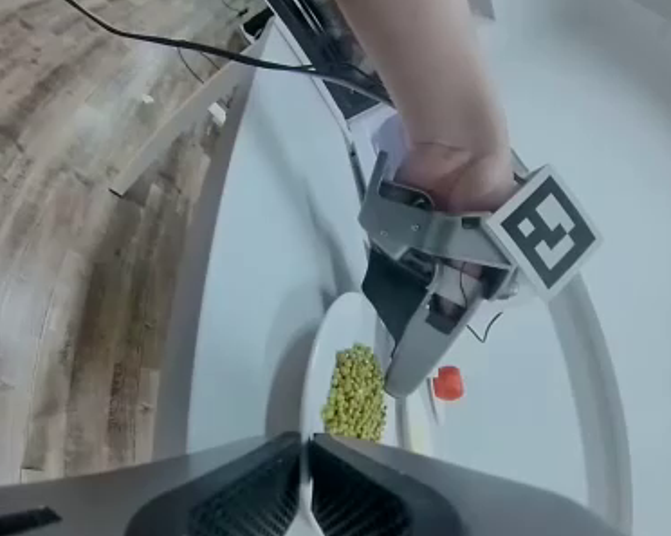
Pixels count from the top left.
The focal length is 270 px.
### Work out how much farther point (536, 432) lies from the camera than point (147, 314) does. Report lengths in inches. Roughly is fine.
Approx. 8 in

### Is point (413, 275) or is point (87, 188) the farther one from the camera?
Point (87, 188)

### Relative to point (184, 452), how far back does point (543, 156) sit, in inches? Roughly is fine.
Approx. 51 in

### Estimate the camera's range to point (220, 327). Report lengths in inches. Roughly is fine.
Approx. 4 in

